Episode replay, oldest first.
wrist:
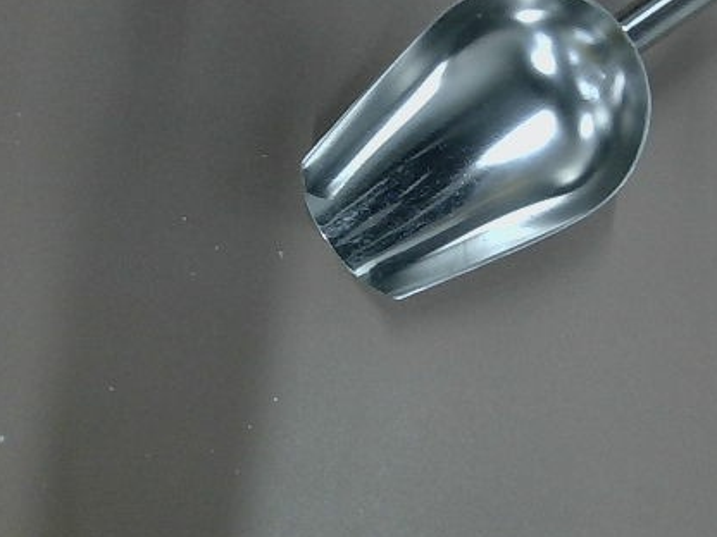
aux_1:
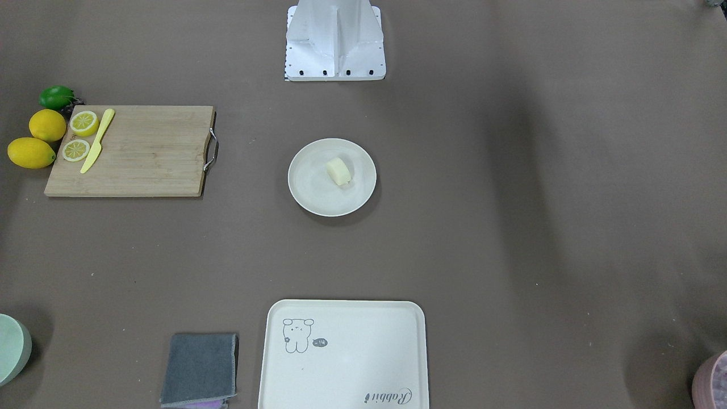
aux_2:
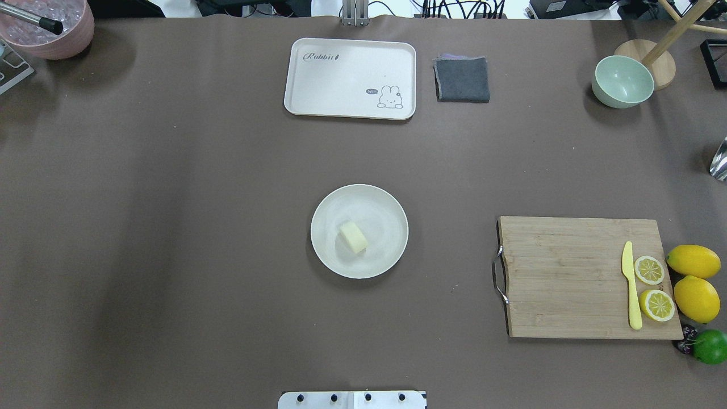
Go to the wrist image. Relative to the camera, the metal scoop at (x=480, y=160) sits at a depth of 32.0 centimetres.
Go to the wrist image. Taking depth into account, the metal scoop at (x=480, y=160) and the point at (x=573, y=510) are 16.1 centimetres apart.
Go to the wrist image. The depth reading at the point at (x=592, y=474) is 35.2 centimetres.
